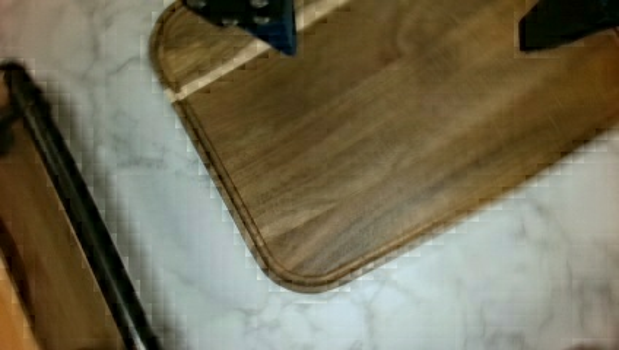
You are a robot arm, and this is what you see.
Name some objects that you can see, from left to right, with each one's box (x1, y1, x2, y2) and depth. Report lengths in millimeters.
- wooden cutting board: [0, 121, 124, 350]; 346 mm
- wooden cutting board: [150, 0, 619, 292]; 409 mm

